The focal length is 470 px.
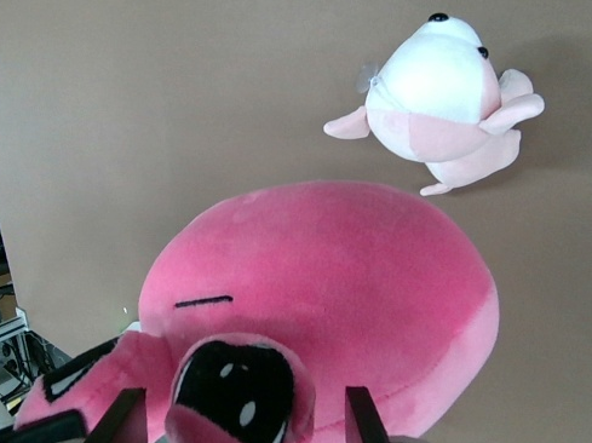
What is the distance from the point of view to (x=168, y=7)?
69.9 cm

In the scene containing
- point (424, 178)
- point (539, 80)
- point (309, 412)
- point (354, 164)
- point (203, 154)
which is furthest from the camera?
point (203, 154)

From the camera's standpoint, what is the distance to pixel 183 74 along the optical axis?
71.8cm

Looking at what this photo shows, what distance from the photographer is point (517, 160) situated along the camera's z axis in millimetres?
485

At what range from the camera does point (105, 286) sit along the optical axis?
3.402 feet

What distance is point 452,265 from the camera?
194mm

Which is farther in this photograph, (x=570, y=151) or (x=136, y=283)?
(x=136, y=283)

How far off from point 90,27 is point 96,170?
26.8cm

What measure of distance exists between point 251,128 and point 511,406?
0.490 metres

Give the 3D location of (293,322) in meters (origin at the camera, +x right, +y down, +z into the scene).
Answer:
(-0.001, 0.040, 0.186)

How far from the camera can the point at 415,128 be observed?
1.194 feet

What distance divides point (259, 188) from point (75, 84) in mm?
474

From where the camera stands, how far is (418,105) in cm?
35.7

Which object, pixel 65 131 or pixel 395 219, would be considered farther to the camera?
pixel 65 131

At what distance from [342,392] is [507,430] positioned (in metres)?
0.499

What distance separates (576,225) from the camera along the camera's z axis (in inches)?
18.52

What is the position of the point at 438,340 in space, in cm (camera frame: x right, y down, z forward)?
(5.6, 4.7, 18.5)

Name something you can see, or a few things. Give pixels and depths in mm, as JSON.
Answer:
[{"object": "black eye", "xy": [236, 396], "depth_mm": 160}]
